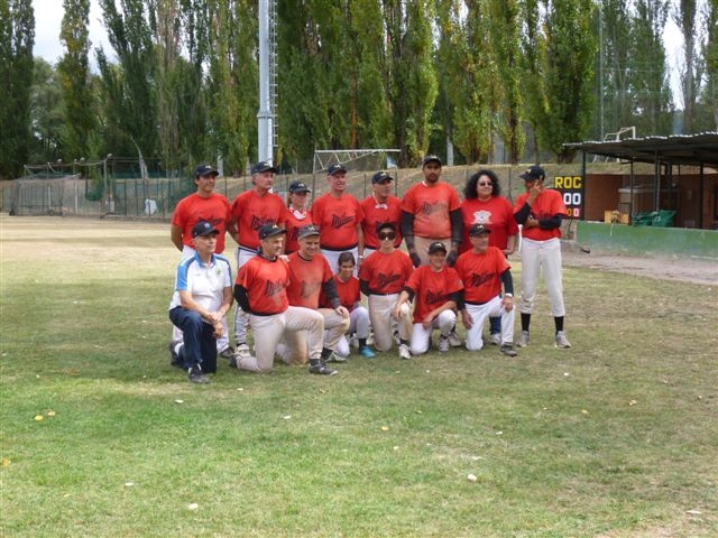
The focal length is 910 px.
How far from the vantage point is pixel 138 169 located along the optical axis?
191 ft

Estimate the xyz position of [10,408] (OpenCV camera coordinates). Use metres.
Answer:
(-2.55, 1.02, 6.67)

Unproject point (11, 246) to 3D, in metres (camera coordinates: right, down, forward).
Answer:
(-9.82, -0.65, 25.73)

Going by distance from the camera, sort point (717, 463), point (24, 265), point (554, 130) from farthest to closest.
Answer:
1. point (554, 130)
2. point (24, 265)
3. point (717, 463)

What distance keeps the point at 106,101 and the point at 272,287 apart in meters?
50.9

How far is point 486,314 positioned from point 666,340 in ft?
6.92

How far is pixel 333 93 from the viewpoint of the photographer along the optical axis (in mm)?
39125

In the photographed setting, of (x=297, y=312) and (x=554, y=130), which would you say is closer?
(x=297, y=312)

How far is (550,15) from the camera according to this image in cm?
2825

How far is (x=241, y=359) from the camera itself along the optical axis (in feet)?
27.1

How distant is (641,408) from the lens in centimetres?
673

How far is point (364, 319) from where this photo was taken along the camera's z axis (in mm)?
9188

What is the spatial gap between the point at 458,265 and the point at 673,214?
1482 centimetres

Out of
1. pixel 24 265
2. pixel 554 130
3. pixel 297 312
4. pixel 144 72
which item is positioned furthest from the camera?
pixel 144 72

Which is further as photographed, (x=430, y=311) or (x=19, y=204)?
(x=19, y=204)

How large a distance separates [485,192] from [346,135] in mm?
30509

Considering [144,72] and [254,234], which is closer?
[254,234]

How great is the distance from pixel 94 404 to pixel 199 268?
1.74m

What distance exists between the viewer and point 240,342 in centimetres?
885

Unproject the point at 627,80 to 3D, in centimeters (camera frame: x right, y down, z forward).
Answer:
(1265, -890, 4284)

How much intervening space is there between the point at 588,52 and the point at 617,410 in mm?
23094

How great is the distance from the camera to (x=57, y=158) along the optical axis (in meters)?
70.1

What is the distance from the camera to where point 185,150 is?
49812 mm
